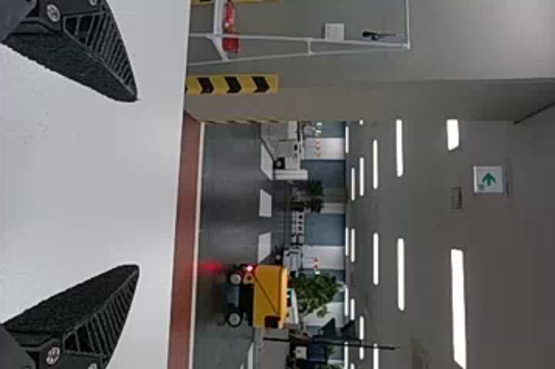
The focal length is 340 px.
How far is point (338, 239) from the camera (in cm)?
1333.9
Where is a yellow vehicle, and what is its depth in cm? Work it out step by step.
Pixel: (259, 281)
Opposite edges: (257, 267), (257, 326)
Size in the image = 326 - 267 = 59 px
Real size ≈ 70.9 cm
Depth = focal length × real size / size in the image = 340 × 70.9 / 59 = 408.6 cm
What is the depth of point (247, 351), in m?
5.601
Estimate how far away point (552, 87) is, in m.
2.087
